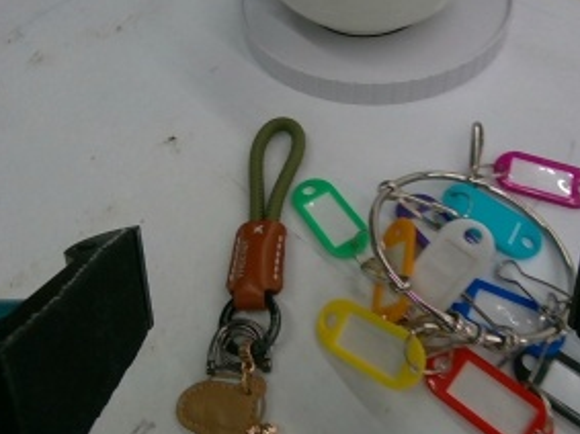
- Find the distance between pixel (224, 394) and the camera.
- 17.0 cm.
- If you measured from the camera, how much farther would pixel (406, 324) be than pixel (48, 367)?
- 10.3 cm.
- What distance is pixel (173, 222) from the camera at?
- 22.0 cm.
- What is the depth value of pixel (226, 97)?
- 26.1 cm.
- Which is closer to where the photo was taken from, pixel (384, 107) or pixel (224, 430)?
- Pixel (224, 430).
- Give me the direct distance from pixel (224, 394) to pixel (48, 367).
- 11.8 cm.
